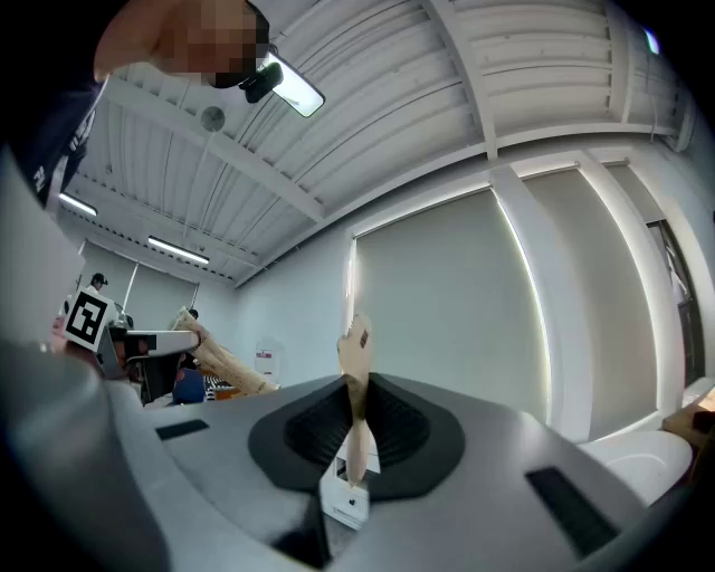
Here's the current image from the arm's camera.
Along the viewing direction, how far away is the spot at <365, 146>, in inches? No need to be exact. It's roughly 54 inches from the lens.
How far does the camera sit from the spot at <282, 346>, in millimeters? I'd estimate 2095 millimeters.
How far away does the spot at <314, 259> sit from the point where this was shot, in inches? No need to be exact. About 87 inches.
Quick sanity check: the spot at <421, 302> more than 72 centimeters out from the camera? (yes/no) Yes.
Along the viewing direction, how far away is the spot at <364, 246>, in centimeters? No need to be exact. It's about 198 centimeters away.
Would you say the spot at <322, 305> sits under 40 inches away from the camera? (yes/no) No.
